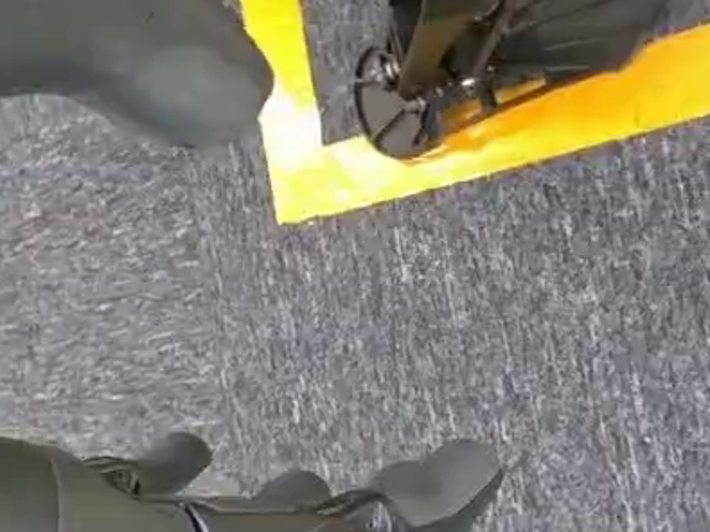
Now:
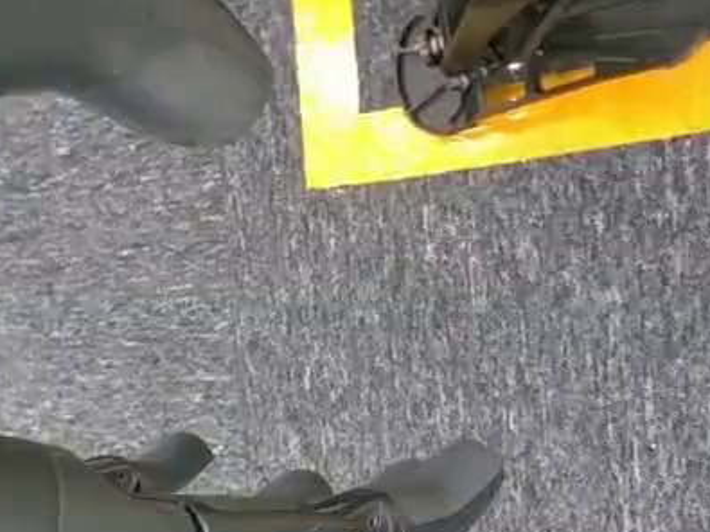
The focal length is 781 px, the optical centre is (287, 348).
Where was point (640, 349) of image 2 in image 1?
[623, 345]
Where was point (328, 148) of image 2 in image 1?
[295, 183]
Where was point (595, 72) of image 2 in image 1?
[546, 82]
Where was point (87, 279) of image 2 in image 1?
[67, 338]
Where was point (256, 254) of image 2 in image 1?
[234, 294]
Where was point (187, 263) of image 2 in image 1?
[166, 311]
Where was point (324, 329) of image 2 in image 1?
[308, 361]
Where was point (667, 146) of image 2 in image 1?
[624, 146]
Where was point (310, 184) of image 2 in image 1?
[281, 219]
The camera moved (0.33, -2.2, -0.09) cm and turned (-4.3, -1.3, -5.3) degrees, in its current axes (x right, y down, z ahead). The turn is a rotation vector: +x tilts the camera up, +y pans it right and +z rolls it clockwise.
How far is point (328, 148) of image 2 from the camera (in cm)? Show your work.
Same point in image 1: (295, 183)
Lens distortion: small
With the camera's turn undone = (295, 183) rotated by (4.3, 1.3, 5.3) degrees = (331, 123)
Parallax in y = 123 − 148 = -25 px
Pixels from centre = 123 − 348 = -225 px
Depth = (focal length × move down − pixels from centre × move ahead) ÷ parallax = (781 × (-2.2) − (-225) × (-0.09)) ÷ (-25) = (-1718.2 − 20.25) ÷ (-25) = -1738.45 ÷ (-25) = 69.5 cm
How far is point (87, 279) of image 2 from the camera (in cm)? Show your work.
Same point in image 1: (67, 338)
Lens distortion: small
With the camera's turn undone = (67, 338) rotated by (4.3, 1.3, 5.3) degrees = (90, 260)
Parallax in y = 260 − 279 = -19 px
Pixels from centre = 260 − 348 = -88 px
Depth = (focal length × move down − pixels from centre × move ahead) ÷ parallax = (781 × (-2.2) − (-88) × (-0.09)) ÷ (-19) = (-1718.2 − 7.92) ÷ (-19) = -1726.12 ÷ (-19) = 90.8 cm
